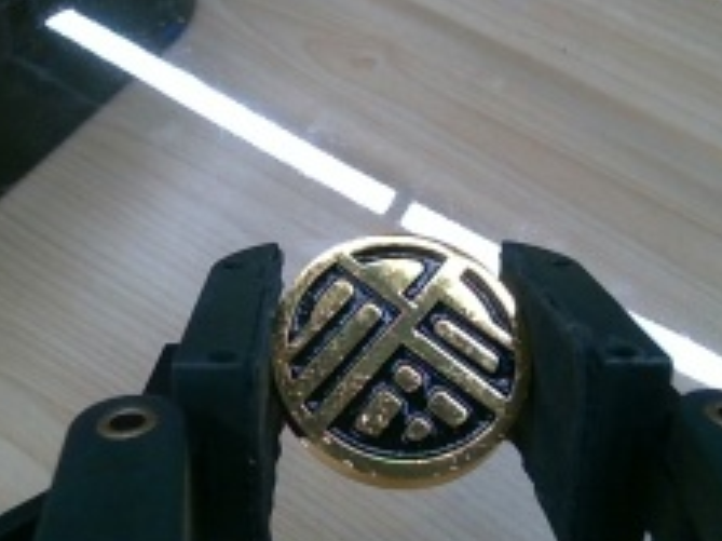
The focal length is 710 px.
Checking: how far is the spot at pixel x=519, y=50 from my camera right now?
(a) 0.47 metres
(b) 0.27 metres
=> (b)
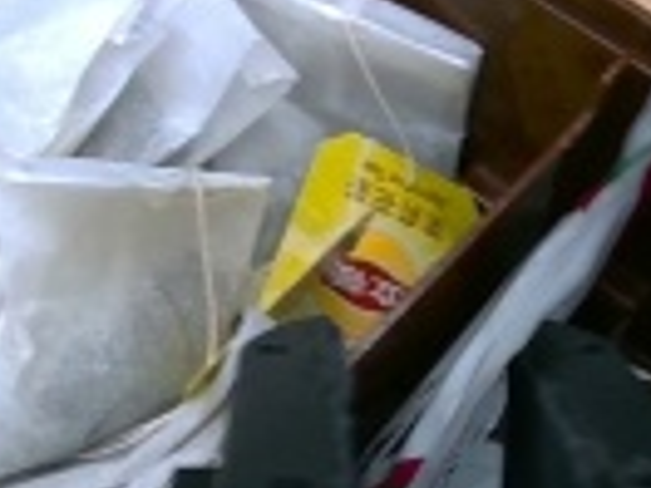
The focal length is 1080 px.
Checking: how far is the tea bags seen at x=66, y=298 from my camera right now?
(a) 0.47 metres
(b) 0.13 metres
(c) 0.20 metres
(d) 0.30 metres
=> (b)
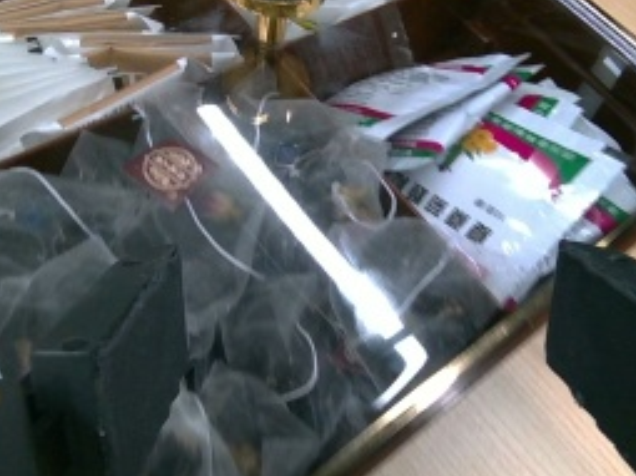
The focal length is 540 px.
Checking: how far is the spot at pixel x=330, y=447 from my camera right now?
(a) 0.28 metres
(b) 0.13 metres
=> (b)
